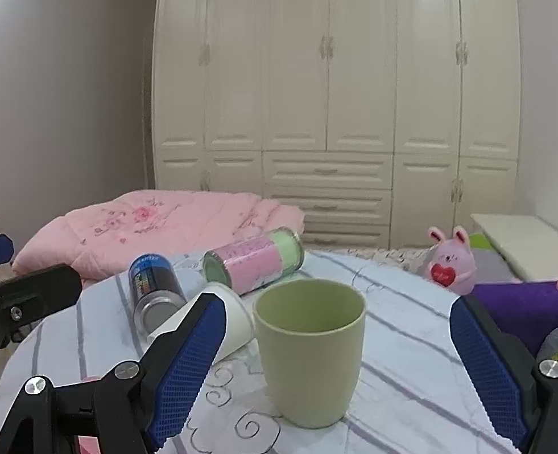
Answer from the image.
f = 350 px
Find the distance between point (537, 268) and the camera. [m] 0.94 metres.
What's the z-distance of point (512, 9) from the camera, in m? 1.45 metres.
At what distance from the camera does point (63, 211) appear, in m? 2.63 metres.
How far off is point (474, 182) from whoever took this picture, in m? 1.85 metres.
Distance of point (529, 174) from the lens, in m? 1.58 metres.
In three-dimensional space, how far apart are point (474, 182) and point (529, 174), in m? 0.35 metres.
